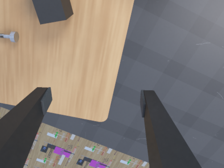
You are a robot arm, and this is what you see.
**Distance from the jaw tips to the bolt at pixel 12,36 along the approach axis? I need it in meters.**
0.089

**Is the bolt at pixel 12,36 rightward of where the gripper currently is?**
no

